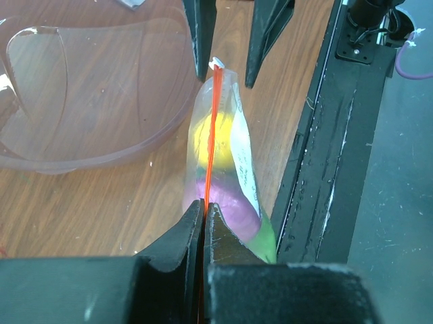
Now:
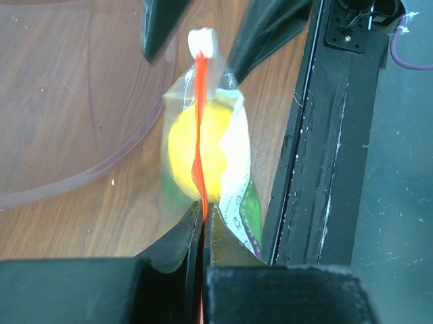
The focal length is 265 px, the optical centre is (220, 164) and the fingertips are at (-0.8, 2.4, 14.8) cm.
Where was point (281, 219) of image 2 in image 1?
[289, 204]
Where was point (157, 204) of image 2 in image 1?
[185, 183]
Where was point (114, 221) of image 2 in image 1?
[149, 195]
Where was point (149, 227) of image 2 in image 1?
[177, 201]
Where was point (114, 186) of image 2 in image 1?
[151, 167]
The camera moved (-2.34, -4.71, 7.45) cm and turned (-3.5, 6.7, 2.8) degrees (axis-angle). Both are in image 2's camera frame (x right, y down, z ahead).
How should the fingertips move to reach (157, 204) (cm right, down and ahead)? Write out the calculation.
Match in image 1: (185, 183)
Lens distortion: small
Without the rotation = (185, 183) rotated by (3.5, -6.7, -2.8) degrees = (154, 169)
Parallax in y = 169 − 204 = -35 px
Pixels from centre = 169 − 164 = 5 px
Depth = (focal length × move down − pixels from centre × move ahead) ÷ parallax = (265 × (-4.71) − 5 × 7.45) ÷ (-35) = (-1248.15 − 37.25) ÷ (-35) = -1285.4 ÷ (-35) = 36.7 cm
Right of the camera = (x − centre x) × depth ÷ focal length = (157 − 220) × 36.7 ÷ 265 = -8.7 cm
Down from the camera = (y − centre y) × depth ÷ focal length = (204 − 164) × 36.7 ÷ 265 = 5.5 cm
Offset = (right, down, depth) − fingertips = (-8.7, 5.5, 36.7) − (-0.8, 2.4, 14.8) = (-7.9, 3.1, 21.9) cm
Would closing now pinch that exact spot? no
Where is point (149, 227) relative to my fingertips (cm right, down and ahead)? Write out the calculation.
Match in image 1: (177, 201)
Lens distortion: small
Without the rotation = (177, 201) rotated by (3.5, -6.7, -2.8) degrees = (146, 188)
Parallax in y = 188 − 227 = -39 px
Pixels from centre = 188 − 164 = 24 px
Depth = (focal length × move down − pixels from centre × move ahead) ÷ parallax = (265 × (-4.71) − 24 × 7.45) ÷ (-39) = (-1248.15 − 178.8) ÷ (-39) = -1426.95 ÷ (-39) = 36.6 cm
Right of the camera = (x − centre x) × depth ÷ focal length = (149 − 220) × 36.6 ÷ 265 = -9.8 cm
Down from the camera = (y − centre y) × depth ÷ focal length = (227 − 164) × 36.6 ÷ 265 = 8.7 cm
Offset = (right, down, depth) − fingertips = (-9.8, 8.7, 36.6) − (-0.8, 2.4, 14.8) = (-9.0, 6.3, 21.8) cm
Would closing now pinch that exact spot? no
